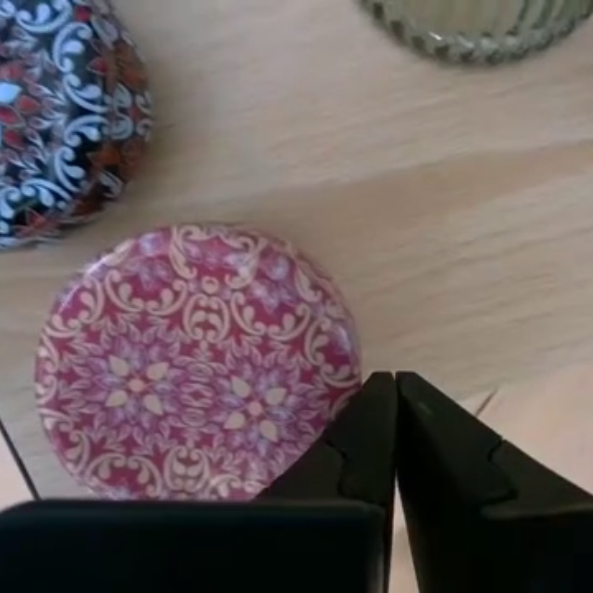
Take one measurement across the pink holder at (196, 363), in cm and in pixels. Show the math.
Actual span ≈ 6.0 cm
Edge pixels: (37, 358), (359, 365)
Span in the image = √((359 − 37)² + (365 − 358)²) = 322 px
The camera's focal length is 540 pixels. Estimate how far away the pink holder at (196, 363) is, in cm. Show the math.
Distance = focal length × actual span ÷ span in the image = 540 × 6.0 ÷ 322 = 10.1 cm
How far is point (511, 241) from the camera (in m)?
0.14
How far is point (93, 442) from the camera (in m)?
0.10
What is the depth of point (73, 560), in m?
0.04
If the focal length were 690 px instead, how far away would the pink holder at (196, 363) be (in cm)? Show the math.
Distance = focal length × actual span ÷ span in the image = 690 × 6.0 ÷ 322 = 12.9 cm
